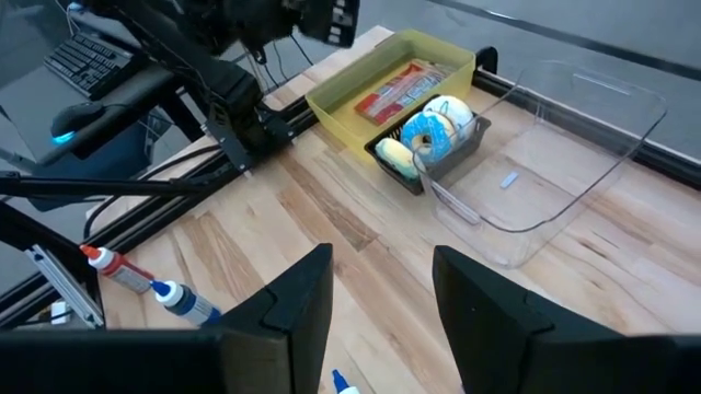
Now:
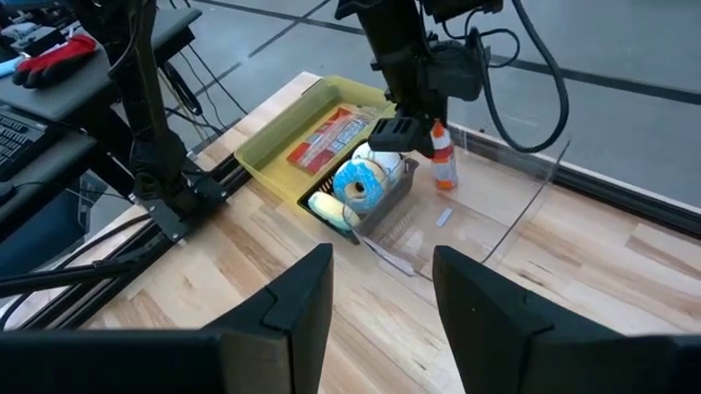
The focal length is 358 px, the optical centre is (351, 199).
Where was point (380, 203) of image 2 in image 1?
[446, 158]
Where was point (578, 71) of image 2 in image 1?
[666, 60]
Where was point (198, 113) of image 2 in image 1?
[262, 62]
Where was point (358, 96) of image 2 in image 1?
[432, 53]
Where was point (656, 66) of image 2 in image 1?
out of view
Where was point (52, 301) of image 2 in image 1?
[131, 210]
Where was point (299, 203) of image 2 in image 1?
[366, 147]
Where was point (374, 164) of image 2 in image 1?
[445, 118]
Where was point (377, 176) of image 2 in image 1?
[447, 130]
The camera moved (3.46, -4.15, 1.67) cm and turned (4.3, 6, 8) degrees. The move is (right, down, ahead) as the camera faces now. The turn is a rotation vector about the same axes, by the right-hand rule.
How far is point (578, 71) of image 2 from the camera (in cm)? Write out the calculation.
In image 1: (666, 60)
Lens distortion: small
With the camera's turn undone = (666, 60) rotated by (-4.3, -6, -8) degrees = (580, 64)
Parallax in y = 64 - 71 = -7 px, too small to triangulate
Estimated depth ≈ 179.1 cm
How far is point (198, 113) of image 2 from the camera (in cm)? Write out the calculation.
In image 1: (262, 62)
Lens distortion: small
With the camera's turn undone = (262, 62) rotated by (-4.3, -6, -8) degrees = (207, 104)
Parallax in x = 207 - 198 = 9 px, too small to triangulate
Estimated depth ≈ 145.9 cm
